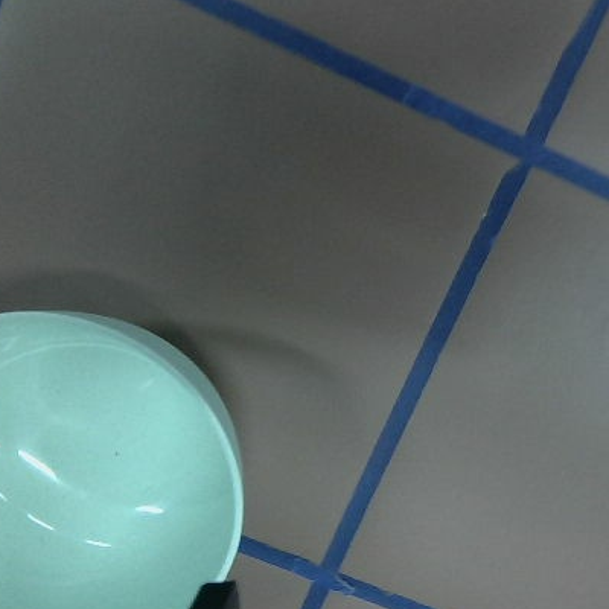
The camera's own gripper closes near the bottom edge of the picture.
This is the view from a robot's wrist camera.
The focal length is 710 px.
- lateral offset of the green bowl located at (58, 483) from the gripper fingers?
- 17.5 cm left
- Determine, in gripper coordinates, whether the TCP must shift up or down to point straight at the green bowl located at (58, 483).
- down
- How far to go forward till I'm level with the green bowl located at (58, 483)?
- 17.3 cm
